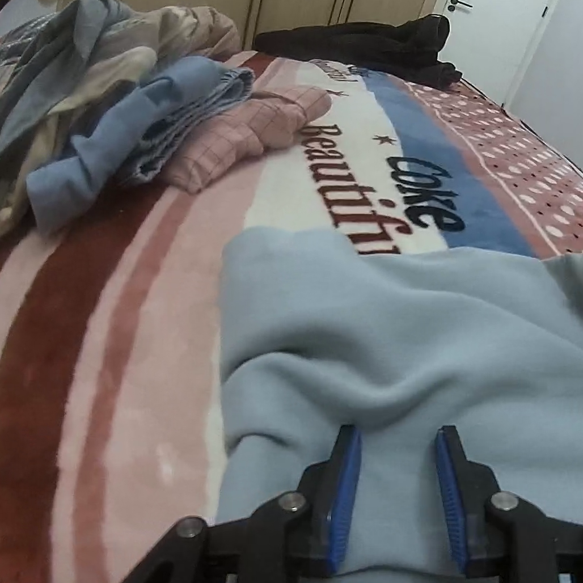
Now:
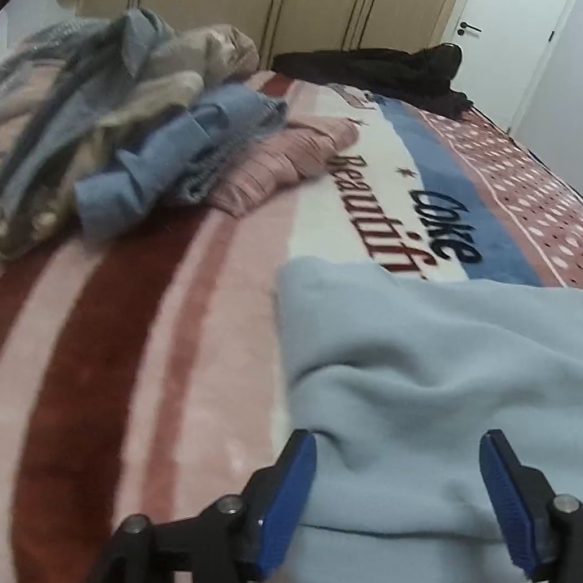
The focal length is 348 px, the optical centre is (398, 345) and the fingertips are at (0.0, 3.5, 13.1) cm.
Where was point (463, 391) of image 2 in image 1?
[426, 383]
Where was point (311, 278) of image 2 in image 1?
[256, 250]
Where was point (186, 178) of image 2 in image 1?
[139, 156]
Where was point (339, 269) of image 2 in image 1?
[290, 239]
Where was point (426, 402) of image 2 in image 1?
[379, 396]
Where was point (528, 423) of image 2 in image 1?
[513, 423]
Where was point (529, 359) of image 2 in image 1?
[512, 343]
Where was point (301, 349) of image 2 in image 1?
[233, 334]
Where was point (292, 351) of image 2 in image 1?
[226, 338]
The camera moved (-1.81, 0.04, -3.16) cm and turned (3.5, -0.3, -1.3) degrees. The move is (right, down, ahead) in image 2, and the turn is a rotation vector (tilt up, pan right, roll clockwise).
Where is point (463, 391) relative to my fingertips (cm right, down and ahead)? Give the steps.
Match in image 1: (426, 383)
Lens distortion: small
With the camera's turn undone = (426, 383) rotated by (-3.5, 0.3, 1.3) degrees = (427, 405)
Shift in x = 427 - 463 = -36 px
Pixels from centre = 427 - 398 = 29 px
Depth = (focal length * move right - pixels from centre * move ahead) / shift = (348 * (-1.81) - 29 * (-3.16)) / (-36) = (-629.88 - (-91.64)) / (-36) = -538.24 / (-36) = 15.0 cm
Right of the camera = (x - centre x) * depth / focal length = (463 - 398) * 15.0 / 348 = 2.8 cm
Down from the camera = (y - centre y) * depth / focal length = (391 - 345) * 15.0 / 348 = 2.0 cm
From the fingertips = (right, down, depth) - fingertips = (2.8, 2.0, 15.0) - (0.0, 3.5, 13.1) = (2.8, -1.5, 1.9) cm
Between the fingers? no
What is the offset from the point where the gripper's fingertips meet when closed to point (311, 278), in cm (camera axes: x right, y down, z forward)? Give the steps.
Match in image 1: (256, 250)
Lens distortion: too large to triangulate
Estimated depth: about 18.1 cm
Right of the camera: about -4.7 cm
Down from the camera: about -3.6 cm
From the fingertips = (right, down, depth) - fingertips = (-4.7, -3.6, 18.1) - (0.0, 3.5, 13.1) = (-4.7, -7.1, 5.0) cm
Between the fingers? no
